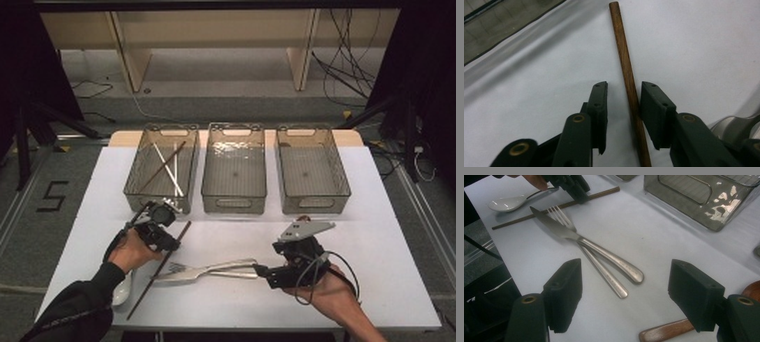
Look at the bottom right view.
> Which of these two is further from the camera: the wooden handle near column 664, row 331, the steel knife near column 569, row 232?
steel knife
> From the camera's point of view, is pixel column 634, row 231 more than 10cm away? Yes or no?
Yes.
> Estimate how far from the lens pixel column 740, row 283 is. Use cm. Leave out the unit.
18.3
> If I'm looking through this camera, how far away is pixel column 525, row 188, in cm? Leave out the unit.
33.3
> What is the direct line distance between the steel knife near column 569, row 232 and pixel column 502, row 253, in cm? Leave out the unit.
12.3
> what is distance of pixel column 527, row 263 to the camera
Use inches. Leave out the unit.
9.4
